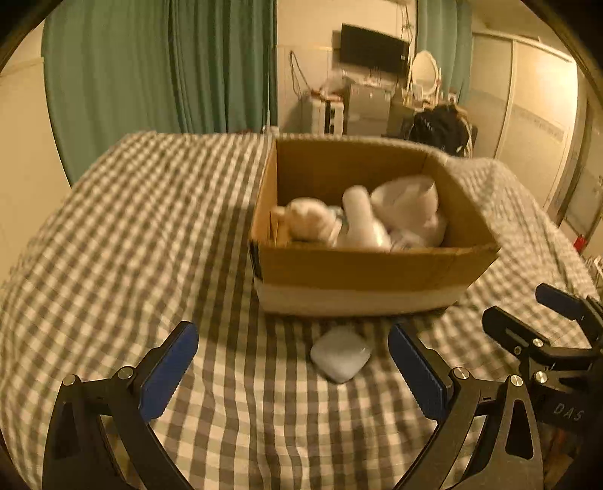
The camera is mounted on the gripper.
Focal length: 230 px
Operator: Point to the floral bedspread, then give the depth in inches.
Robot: no floral bedspread in view
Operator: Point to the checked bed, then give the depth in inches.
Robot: <132, 245>, 8 in
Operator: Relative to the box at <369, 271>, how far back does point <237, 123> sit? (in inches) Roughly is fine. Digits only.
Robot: 71
